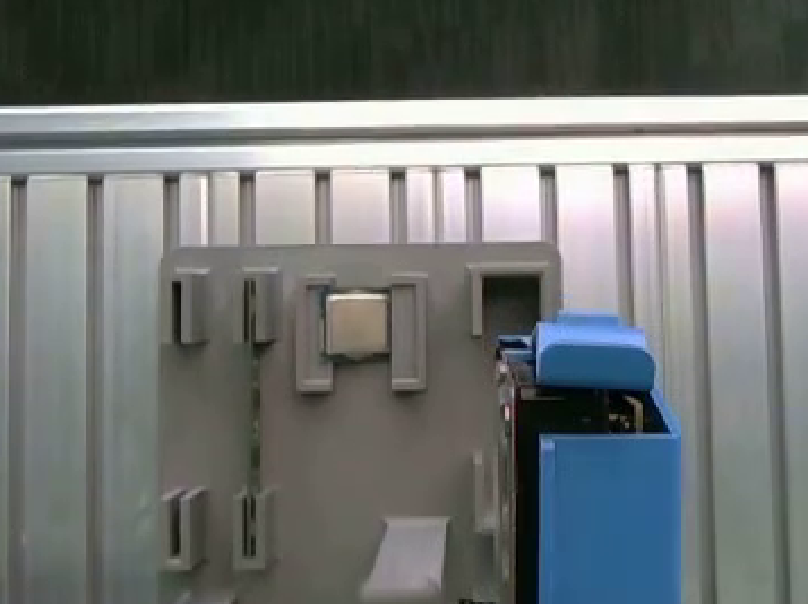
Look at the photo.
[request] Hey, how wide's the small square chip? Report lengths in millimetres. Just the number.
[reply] 31
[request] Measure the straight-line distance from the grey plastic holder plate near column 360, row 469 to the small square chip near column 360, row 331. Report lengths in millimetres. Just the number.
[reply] 71
